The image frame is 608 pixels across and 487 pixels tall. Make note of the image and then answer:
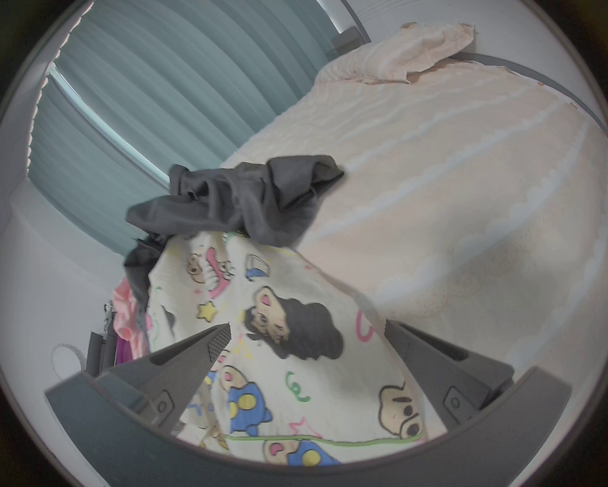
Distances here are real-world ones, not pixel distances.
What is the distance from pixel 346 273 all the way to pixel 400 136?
19.0 centimetres

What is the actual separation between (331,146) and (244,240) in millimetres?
208

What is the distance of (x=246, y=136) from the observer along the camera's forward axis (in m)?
1.095

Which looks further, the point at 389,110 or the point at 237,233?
the point at 389,110

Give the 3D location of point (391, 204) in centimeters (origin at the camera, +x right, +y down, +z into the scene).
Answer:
(7.9, -3.5, 13.5)

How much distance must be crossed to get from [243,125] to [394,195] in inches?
52.69

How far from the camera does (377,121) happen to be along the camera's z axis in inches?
8.34

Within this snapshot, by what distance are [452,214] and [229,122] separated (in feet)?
4.631

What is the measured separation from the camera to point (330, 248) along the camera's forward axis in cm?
14.9

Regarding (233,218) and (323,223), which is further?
(323,223)

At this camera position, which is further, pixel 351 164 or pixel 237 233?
pixel 351 164

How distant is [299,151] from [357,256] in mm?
257

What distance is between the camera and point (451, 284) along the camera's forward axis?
8.1 cm

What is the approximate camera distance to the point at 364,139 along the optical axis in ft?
0.674

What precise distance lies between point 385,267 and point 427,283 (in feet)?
0.106

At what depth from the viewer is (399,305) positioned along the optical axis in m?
0.095

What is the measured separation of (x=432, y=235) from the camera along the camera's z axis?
4.03 inches

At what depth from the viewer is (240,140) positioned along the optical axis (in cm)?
110.5

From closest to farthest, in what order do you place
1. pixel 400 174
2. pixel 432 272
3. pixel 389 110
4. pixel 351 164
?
pixel 432 272 < pixel 400 174 < pixel 351 164 < pixel 389 110

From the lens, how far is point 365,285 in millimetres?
115

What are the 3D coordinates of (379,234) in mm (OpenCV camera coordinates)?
(64, -8, 128)

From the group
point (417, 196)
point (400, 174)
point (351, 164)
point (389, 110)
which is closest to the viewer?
point (417, 196)

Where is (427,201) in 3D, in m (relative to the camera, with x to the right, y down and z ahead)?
(0.105, -0.035, 0.115)
